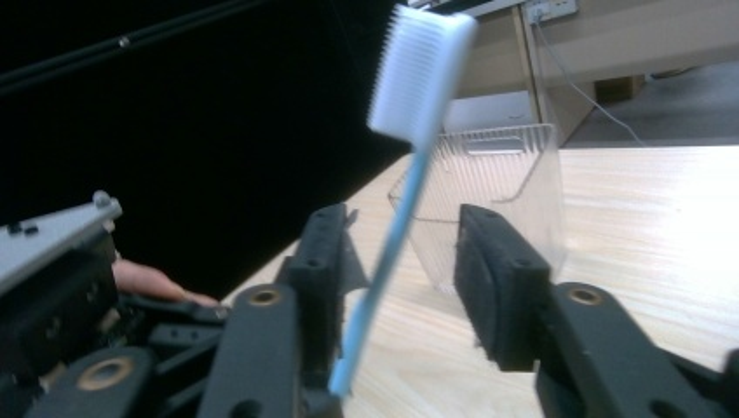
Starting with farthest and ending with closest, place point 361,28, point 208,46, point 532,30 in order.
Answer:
1. point 532,30
2. point 361,28
3. point 208,46

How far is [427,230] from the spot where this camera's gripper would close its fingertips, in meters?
0.193

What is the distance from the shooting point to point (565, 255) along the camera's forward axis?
320mm

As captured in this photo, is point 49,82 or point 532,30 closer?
point 49,82

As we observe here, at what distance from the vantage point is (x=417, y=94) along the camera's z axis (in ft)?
0.282

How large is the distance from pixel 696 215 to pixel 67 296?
41.7cm

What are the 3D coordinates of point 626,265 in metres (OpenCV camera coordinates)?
(0.201, 0.043, 0.291)

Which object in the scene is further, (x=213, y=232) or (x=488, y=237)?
(x=213, y=232)

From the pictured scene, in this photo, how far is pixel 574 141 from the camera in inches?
71.80

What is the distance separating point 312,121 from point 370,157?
0.184m

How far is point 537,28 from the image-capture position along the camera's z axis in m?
1.470

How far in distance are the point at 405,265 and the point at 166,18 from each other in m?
0.604

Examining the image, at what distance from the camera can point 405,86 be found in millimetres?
87

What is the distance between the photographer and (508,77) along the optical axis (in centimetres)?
163.7

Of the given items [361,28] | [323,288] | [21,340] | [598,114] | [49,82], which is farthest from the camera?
[598,114]

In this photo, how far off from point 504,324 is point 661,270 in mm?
280

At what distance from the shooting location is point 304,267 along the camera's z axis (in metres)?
0.071

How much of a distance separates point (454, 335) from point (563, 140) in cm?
182.2

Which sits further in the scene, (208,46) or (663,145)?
(663,145)

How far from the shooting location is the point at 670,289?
262 millimetres

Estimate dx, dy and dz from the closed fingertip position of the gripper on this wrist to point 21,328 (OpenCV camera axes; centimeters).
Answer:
(-12.0, 3.0, 0.9)

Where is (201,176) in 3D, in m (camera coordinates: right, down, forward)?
(-0.309, -0.062, 0.701)

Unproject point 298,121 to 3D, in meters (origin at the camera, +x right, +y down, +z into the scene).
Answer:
(-0.151, -0.196, 0.830)

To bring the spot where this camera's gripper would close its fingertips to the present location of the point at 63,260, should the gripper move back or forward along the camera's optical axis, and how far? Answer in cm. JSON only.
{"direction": "forward", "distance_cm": 3.1}

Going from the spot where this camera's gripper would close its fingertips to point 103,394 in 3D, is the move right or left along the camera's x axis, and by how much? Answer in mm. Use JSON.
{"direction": "left", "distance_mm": 45}

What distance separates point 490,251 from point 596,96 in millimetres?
2405

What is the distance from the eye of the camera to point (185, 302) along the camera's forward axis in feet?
0.592
